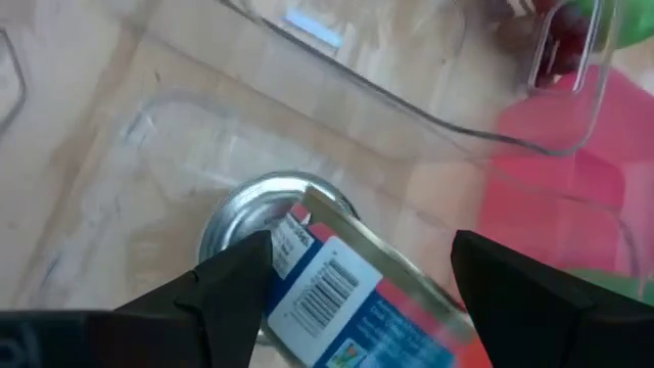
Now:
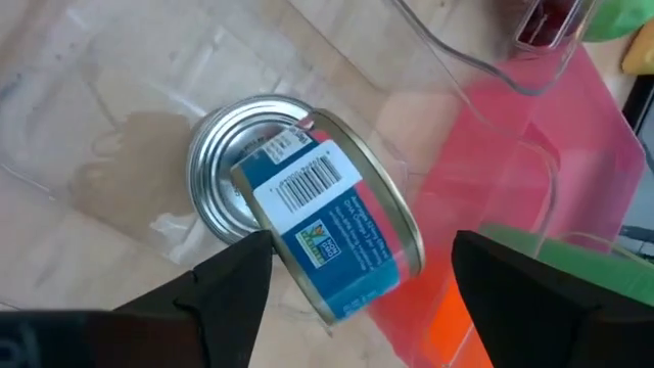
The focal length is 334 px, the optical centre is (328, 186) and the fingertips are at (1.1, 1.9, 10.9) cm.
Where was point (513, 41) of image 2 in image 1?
[529, 87]
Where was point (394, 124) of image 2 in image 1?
[426, 192]
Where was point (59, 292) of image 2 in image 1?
out of view
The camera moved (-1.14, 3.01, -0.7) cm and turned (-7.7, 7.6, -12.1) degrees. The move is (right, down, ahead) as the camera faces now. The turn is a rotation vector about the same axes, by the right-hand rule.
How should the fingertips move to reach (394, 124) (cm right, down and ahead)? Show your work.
Match in image 1: (426, 192)
Lens distortion: small
Without the rotation = (426, 192) rotated by (7.7, -7.6, 12.1) degrees = (381, 163)
Shift in y = 163 - 124 = 39 px
Pixels from centre = 163 - 186 = -23 px
Depth = (focal length × move down - pixels from centre × move ahead) / shift = (334 × 3.01 - (-23) × (-0.7)) / 39 = (1005.34 - 16.1) / 39 = 989.24 / 39 = 25.4 cm
Right of the camera = (x - centre x) × depth / focal length = (394 - 328) × 25.4 / 334 = 5.0 cm
Down from the camera = (y - centre y) × depth / focal length = (124 - 186) × 25.4 / 334 = -4.7 cm
Offset = (right, down, depth) - fingertips = (5.0, -4.7, 25.4) - (1.1, 1.9, 10.9) = (3.9, -6.6, 14.5) cm
If I closed now, would that point be between the fingertips? no
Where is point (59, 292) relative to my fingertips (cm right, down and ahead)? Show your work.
Match in image 1: out of view, so can't triangulate
Estimated depth ≈ 16.5 cm
Right of the camera = (x - centre x) × depth / focal length = (59 - 328) × 16.5 / 334 = -13.3 cm
Down from the camera = (y - centre y) × depth / focal length = (292 - 186) × 16.5 / 334 = 5.2 cm
Offset = (right, down, depth) - fingertips = (-13.3, 5.2, 16.5) - (1.1, 1.9, 10.9) = (-14.4, 3.3, 5.6) cm
If I closed now, would that point be between the fingertips? no
